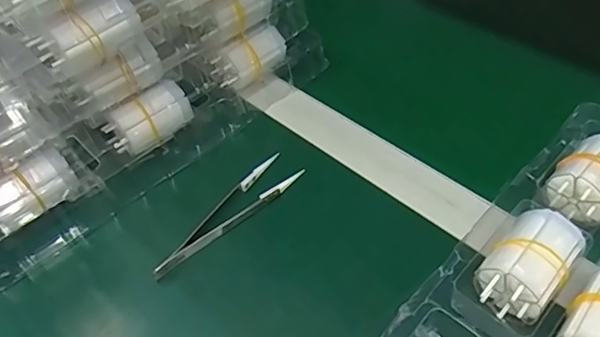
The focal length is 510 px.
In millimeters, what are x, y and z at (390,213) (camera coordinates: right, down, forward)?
(68, 34, 387)

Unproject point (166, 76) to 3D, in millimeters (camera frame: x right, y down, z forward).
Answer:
(-100, -69, 386)

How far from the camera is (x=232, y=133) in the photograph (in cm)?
41.0

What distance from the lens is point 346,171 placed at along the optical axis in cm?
38.2

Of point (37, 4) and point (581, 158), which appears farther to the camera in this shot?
point (581, 158)

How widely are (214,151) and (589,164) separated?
0.26 metres

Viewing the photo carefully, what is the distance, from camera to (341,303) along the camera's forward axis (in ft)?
1.33

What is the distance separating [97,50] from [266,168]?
140mm

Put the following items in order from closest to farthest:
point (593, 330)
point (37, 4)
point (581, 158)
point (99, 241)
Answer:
point (593, 330), point (37, 4), point (581, 158), point (99, 241)

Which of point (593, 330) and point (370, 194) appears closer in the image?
point (593, 330)

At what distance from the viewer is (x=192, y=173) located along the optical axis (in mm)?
396

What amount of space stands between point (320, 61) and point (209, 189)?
0.15m

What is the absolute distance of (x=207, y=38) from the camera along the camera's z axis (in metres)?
0.40

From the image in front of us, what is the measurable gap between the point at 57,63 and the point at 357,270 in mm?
257

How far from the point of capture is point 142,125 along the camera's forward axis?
1.260ft

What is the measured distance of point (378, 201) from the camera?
38.4 centimetres

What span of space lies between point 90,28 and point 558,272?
1.012 feet

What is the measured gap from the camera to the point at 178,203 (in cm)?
39.4

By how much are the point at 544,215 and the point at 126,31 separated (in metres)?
0.28

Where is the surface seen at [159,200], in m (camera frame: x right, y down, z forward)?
(-0.105, 0.024, 0.387)

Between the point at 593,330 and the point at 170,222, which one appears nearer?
the point at 593,330

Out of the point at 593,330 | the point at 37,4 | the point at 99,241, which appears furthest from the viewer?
the point at 99,241

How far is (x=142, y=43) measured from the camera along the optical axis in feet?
1.16
